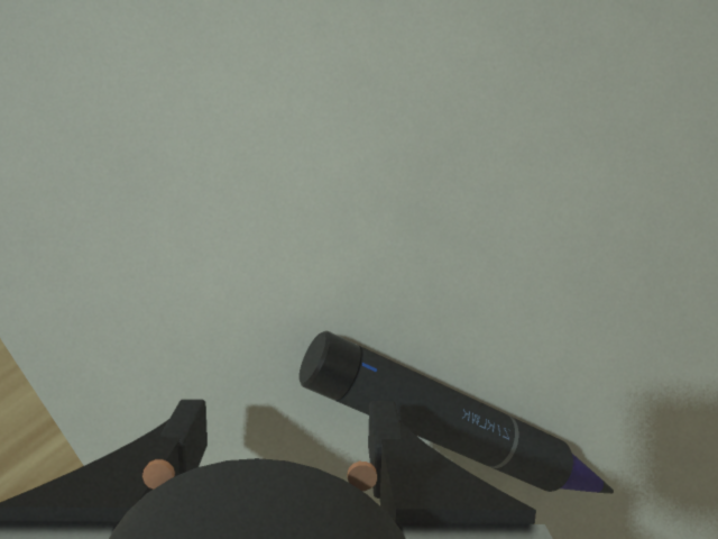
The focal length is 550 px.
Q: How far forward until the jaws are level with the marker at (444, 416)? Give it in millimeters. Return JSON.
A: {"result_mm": 17}
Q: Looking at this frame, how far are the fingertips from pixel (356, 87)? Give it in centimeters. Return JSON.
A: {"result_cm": 10.2}
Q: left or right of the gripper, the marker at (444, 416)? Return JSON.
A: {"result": "right"}
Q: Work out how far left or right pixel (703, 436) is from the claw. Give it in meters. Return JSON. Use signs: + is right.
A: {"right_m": 0.162}
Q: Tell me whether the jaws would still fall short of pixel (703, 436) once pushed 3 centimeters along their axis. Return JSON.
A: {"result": true}
